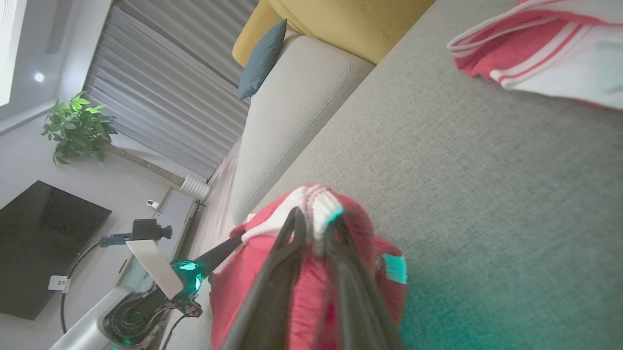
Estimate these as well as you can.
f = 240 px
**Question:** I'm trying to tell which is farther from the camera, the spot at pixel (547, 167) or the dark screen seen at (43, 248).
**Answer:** The dark screen seen at (43, 248)

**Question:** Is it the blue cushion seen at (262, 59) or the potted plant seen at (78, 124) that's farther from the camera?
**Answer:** The potted plant

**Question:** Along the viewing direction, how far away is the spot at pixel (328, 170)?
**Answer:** ~0.27 meters

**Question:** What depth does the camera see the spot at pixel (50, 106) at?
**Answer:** ~3.05 meters

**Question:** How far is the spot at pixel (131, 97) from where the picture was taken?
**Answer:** ~3.34 meters

